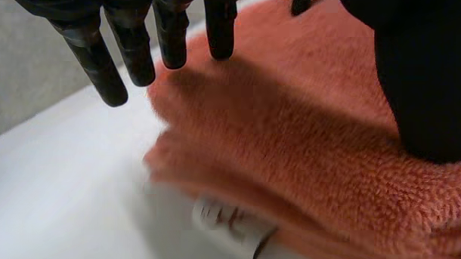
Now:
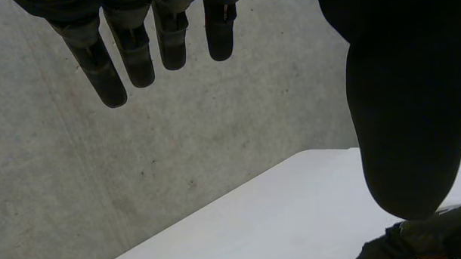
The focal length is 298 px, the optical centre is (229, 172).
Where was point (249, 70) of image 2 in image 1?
out of view
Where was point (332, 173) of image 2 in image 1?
out of view
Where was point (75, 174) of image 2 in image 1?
out of view
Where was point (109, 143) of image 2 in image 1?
out of view
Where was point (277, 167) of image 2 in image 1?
out of view
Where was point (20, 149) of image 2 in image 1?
out of view
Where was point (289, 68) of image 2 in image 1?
out of view
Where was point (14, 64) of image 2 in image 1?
out of view
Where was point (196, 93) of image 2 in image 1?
out of view
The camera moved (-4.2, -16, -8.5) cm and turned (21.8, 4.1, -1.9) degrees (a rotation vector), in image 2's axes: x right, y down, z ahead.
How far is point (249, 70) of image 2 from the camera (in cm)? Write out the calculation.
Match in image 1: out of view, so can't triangulate
Depth by eye ≈ 87.1 cm
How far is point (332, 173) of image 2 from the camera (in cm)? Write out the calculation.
Match in image 1: out of view, so can't triangulate
Depth by eye ≈ 74.1 cm
